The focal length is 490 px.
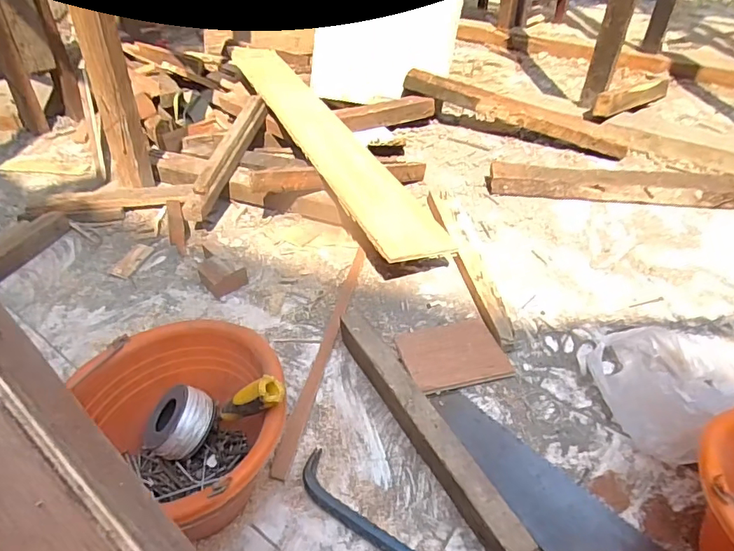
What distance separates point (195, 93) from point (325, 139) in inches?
26.13

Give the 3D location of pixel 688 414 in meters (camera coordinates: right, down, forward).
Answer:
(0.385, 0.167, 0.608)

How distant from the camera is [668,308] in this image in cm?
89.7

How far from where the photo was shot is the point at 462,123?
153.1cm

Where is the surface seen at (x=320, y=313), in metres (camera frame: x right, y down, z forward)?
(-0.083, 0.065, 0.859)

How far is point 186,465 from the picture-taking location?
0.594 m

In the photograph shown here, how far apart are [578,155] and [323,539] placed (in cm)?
116.3

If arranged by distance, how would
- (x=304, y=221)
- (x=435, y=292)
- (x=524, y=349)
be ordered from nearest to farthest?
(x=524, y=349) < (x=435, y=292) < (x=304, y=221)

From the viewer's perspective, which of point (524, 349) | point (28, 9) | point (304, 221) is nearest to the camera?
point (524, 349)

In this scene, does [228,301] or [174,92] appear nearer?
[228,301]

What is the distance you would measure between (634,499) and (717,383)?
0.244 meters

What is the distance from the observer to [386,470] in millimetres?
646

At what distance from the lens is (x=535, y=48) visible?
2.059m

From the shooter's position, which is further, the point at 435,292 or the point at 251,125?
the point at 251,125

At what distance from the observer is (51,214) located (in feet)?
3.304

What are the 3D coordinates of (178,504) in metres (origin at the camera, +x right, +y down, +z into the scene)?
(-0.167, 0.202, 0.429)

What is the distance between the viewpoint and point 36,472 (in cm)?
16.6

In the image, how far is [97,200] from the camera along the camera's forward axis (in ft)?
3.508

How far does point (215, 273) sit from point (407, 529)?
0.524 metres

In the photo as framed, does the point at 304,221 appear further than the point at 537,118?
No

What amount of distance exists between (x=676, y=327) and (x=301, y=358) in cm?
63.9

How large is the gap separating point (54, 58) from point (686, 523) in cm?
166.3

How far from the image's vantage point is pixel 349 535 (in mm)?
582
